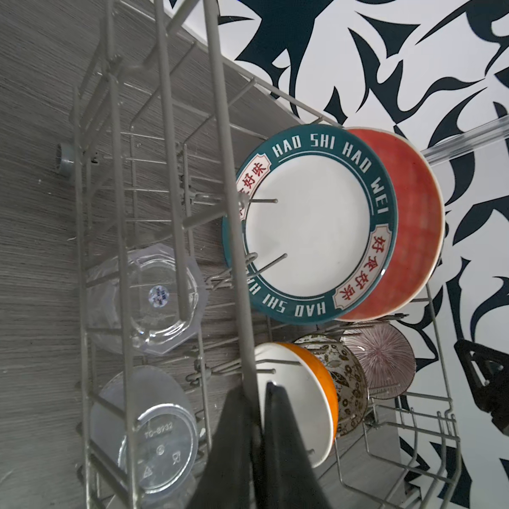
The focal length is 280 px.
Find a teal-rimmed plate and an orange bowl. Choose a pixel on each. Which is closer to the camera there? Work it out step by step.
Teal-rimmed plate: pixel (331, 223), depth ≈ 31.9 cm
Orange bowl: pixel (421, 213), depth ≈ 28.9 cm
Depths: 28.9 < 31.9
Closer: orange bowl
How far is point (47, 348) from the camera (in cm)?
24.5
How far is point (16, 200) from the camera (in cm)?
24.9
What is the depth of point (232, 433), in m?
0.073
